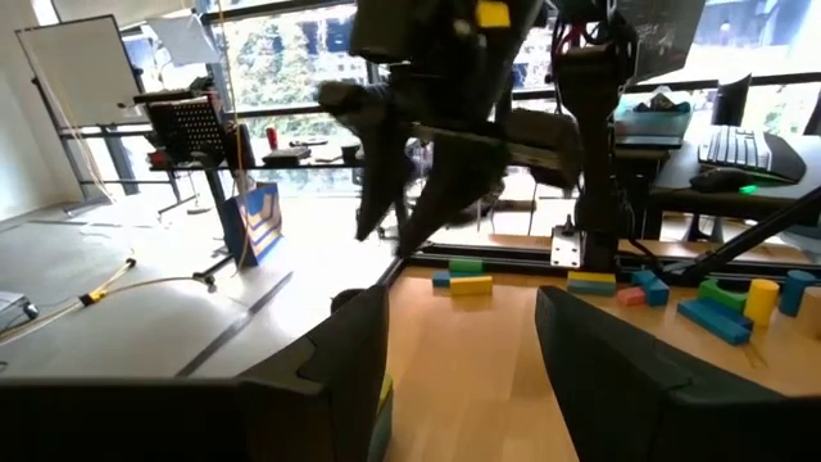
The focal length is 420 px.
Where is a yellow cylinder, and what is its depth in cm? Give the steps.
Location: (762, 297)
Opposite edges: (755, 325), (767, 280)
Span in pixels = √((767 - 755)² + (325 - 280)²) = 47 px
True span ≈ 6.7 cm
Depth = focal length × true span / span in pixels = 420 × 6.7 / 47 = 59.9 cm
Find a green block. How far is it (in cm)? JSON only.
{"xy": [731, 299], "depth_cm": 59.5}
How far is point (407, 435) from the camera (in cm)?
46.4
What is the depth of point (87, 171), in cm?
429.0
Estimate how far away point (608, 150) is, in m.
0.56
